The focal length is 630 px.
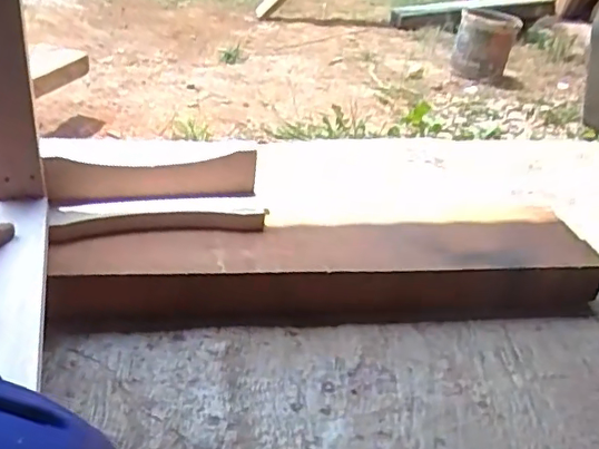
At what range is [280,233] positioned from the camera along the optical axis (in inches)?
31.90

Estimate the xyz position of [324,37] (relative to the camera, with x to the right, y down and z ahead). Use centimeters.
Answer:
(9.3, -70.5, 238.0)

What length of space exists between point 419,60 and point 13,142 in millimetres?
1693

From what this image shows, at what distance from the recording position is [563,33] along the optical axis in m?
2.42

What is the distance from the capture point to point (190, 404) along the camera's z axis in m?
0.65

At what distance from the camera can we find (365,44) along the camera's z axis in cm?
236.5

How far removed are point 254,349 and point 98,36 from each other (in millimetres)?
1786

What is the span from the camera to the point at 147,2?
2.61 metres

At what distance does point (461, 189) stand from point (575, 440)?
2.197ft

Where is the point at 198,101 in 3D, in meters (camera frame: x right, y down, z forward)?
(-0.256, -0.311, 1.583)

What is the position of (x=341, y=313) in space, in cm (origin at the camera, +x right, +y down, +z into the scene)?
(5.3, 11.3, 80.2)

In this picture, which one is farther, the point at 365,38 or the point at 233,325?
the point at 365,38

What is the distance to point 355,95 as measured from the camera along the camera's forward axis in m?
1.84

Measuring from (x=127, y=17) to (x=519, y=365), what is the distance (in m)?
2.36

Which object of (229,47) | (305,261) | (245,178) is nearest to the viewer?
(305,261)

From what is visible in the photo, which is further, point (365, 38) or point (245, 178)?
point (365, 38)

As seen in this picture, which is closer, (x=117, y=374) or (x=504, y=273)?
(x=117, y=374)

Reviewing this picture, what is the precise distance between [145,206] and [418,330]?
1.247 ft

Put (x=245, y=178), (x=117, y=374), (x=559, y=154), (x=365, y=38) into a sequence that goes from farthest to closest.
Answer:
1. (x=365, y=38)
2. (x=559, y=154)
3. (x=245, y=178)
4. (x=117, y=374)

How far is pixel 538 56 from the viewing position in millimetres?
2471

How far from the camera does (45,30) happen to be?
230.8cm

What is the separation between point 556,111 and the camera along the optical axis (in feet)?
6.22

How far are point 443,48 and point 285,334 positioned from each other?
6.316ft
